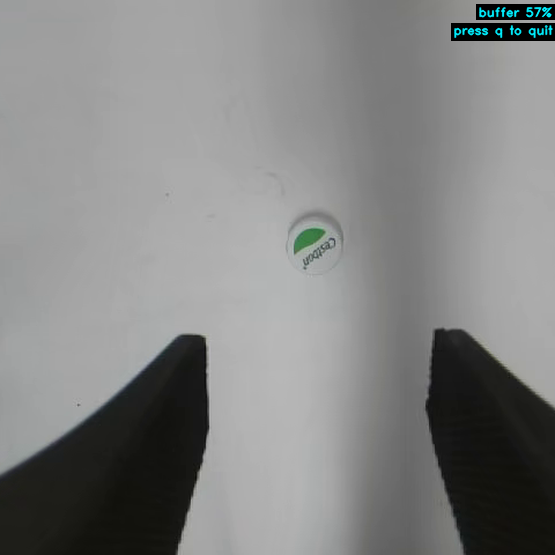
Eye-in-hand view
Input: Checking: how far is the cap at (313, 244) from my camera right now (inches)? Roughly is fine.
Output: About 12 inches.
